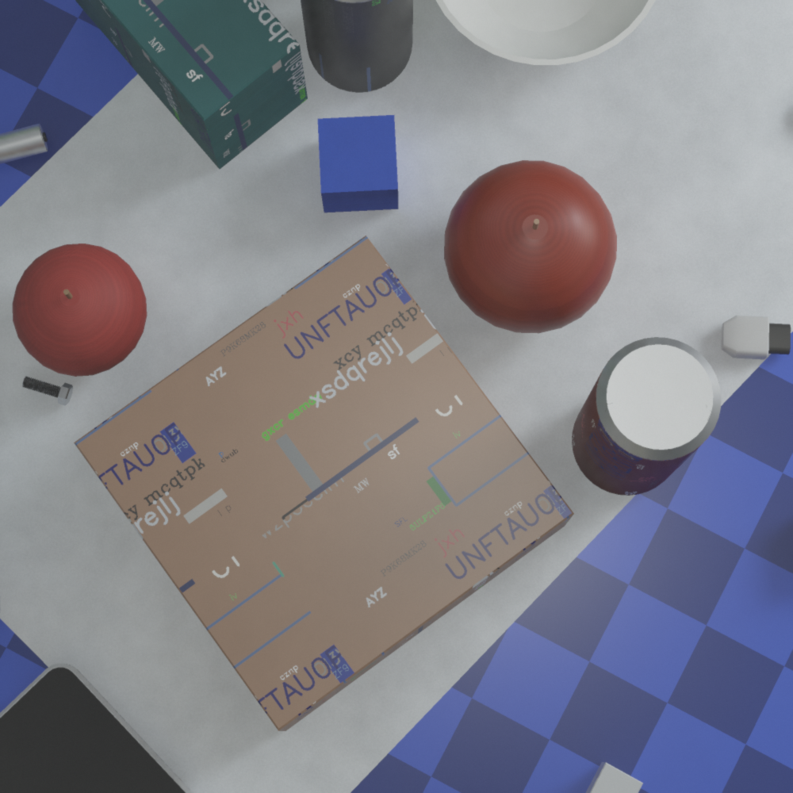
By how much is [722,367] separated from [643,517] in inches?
3.30

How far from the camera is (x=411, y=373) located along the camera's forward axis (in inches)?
36.55

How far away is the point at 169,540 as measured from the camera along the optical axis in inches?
36.06

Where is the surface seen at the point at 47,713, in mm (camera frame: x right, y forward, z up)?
(-165, 952, -150)

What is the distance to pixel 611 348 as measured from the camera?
98.9cm

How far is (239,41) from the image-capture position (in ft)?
3.05

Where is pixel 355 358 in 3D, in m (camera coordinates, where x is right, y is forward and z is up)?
(-0.019, 0.930, 0.018)

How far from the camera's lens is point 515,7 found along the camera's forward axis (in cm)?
101.4

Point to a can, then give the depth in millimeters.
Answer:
[645,415], 847 millimeters

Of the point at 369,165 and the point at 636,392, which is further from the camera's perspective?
the point at 369,165

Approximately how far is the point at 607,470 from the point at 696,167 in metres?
0.18

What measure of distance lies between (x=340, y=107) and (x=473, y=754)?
326 mm

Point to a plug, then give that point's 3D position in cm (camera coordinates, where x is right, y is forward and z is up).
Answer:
(754, 337), at (17.4, 97.8, 2.9)

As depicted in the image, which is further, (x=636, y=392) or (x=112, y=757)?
(x=112, y=757)

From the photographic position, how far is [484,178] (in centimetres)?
94.4

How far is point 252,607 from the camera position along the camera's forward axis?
91.1 centimetres

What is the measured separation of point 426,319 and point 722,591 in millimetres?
196

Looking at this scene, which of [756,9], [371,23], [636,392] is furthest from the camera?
[756,9]

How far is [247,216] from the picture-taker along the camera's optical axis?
1001mm
